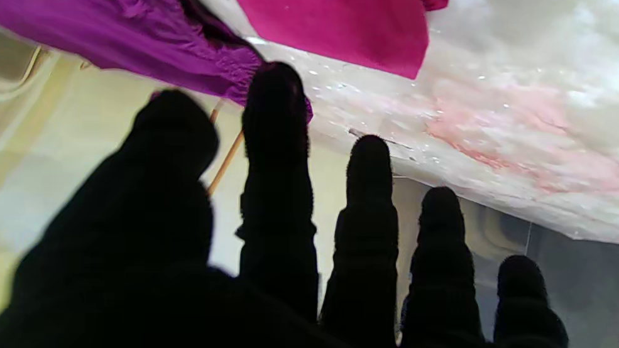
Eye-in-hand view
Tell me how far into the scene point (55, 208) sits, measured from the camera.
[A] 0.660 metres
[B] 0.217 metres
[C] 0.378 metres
[A] 0.660 metres
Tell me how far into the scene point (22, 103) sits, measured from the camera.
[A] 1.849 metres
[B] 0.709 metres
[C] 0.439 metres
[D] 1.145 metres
[B] 0.709 metres
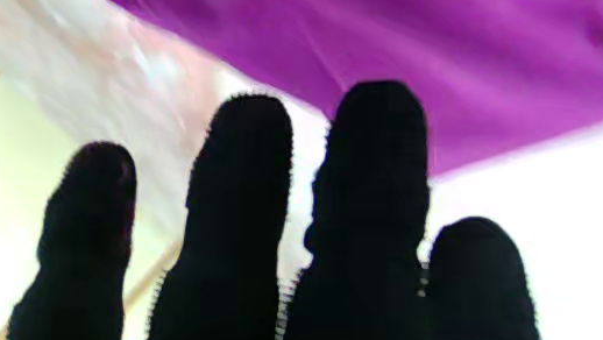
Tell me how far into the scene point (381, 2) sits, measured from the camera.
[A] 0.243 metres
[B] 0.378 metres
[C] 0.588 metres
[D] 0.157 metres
[A] 0.243 metres
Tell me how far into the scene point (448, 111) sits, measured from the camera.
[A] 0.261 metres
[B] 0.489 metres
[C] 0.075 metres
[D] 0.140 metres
[A] 0.261 metres
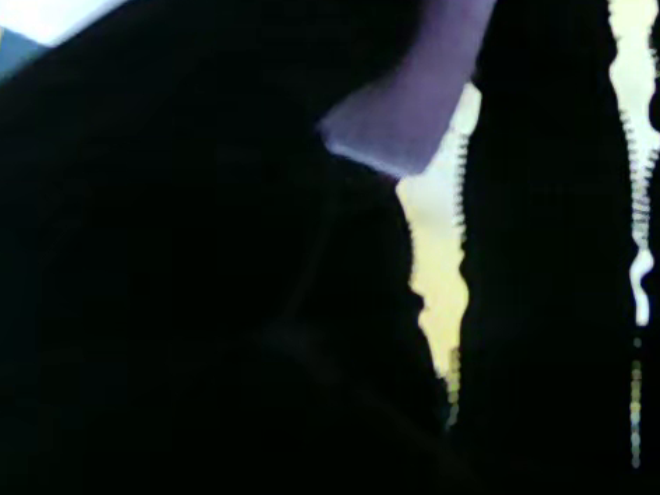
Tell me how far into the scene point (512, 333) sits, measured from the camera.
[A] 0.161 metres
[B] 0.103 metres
[B] 0.103 metres
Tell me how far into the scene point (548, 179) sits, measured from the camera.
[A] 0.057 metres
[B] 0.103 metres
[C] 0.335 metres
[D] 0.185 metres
[B] 0.103 metres
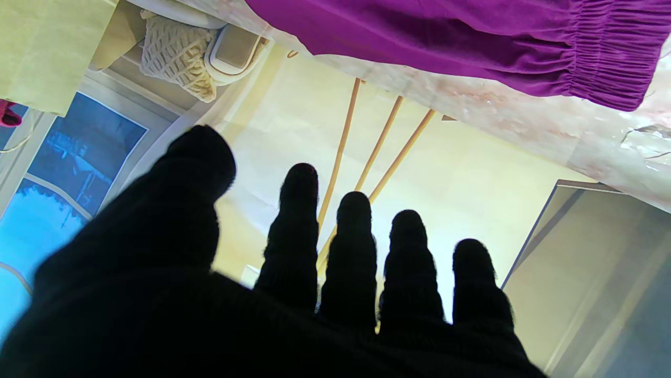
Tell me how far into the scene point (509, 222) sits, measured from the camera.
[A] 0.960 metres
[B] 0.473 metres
[B] 0.473 metres
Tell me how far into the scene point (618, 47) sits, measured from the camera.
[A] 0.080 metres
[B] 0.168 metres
[B] 0.168 metres
